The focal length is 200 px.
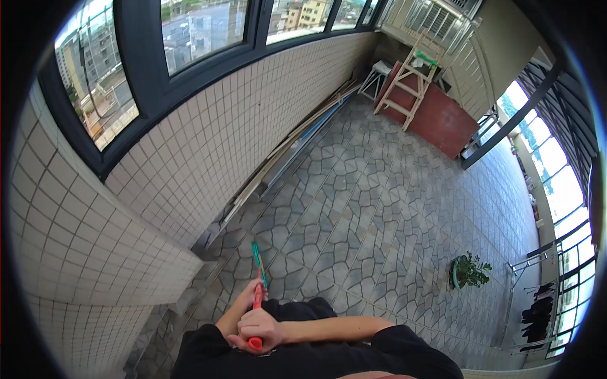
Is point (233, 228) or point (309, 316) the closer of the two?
point (309, 316)

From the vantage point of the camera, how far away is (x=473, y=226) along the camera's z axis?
2291 mm

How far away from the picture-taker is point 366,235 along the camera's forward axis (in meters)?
1.793

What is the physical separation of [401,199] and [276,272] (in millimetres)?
1593

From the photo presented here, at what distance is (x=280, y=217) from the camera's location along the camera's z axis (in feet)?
5.579

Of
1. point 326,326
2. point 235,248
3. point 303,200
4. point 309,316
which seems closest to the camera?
point 326,326

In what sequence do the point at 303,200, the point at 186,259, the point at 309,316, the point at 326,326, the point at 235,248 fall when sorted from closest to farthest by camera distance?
1. the point at 326,326
2. the point at 309,316
3. the point at 186,259
4. the point at 235,248
5. the point at 303,200

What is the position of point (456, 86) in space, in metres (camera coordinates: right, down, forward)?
(2.344, -1.812, 1.989)

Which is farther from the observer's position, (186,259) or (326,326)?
(186,259)

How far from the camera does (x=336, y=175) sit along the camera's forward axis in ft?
6.613

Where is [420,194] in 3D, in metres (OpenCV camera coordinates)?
(1.453, -0.079, 2.226)

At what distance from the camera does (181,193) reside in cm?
88.5

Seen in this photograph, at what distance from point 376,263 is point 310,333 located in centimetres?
154.0

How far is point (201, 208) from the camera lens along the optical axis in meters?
1.175

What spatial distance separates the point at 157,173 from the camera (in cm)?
63.2

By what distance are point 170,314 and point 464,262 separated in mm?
2992

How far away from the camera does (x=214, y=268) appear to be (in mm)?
1326

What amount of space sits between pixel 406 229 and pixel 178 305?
228.3 centimetres

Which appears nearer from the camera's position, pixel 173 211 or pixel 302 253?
pixel 173 211

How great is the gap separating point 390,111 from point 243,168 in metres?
2.646

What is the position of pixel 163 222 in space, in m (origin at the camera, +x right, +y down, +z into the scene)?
(-0.773, 0.117, 0.823)

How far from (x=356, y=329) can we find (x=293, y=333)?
0.453 ft

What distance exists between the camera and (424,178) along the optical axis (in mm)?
2397
